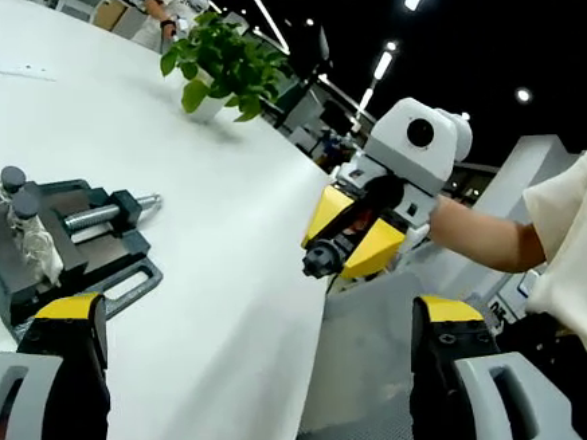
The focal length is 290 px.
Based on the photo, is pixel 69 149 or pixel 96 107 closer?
pixel 69 149

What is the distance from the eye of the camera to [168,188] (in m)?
0.365

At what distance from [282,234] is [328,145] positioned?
4.358 meters

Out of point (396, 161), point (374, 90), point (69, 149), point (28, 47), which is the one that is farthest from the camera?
point (374, 90)

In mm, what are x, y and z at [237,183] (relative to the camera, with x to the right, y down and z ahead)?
(-117, -77, 580)

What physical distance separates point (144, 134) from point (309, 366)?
43.9cm

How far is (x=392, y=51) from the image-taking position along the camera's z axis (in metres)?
3.649

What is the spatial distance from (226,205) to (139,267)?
250 millimetres

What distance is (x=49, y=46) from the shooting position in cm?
34.6

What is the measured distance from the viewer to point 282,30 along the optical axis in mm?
4753

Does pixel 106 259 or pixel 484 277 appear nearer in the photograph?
pixel 106 259

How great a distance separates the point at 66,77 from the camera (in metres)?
0.339

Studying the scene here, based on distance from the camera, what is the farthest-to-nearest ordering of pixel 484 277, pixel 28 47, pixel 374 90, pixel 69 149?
pixel 374 90 → pixel 484 277 → pixel 28 47 → pixel 69 149

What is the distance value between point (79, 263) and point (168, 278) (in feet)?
0.384

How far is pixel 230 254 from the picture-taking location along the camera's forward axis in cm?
36.5

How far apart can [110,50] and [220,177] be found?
620 mm

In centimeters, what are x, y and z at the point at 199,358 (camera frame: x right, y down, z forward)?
(-7.2, 11.8, 20.6)

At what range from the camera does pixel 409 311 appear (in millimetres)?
352

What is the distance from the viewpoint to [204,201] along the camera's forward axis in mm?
417

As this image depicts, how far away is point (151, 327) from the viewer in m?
0.193

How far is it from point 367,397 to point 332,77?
613.4 cm

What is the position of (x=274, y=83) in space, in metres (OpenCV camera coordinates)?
(-0.045, -0.377, 0.724)

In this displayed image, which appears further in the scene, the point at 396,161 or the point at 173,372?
the point at 396,161
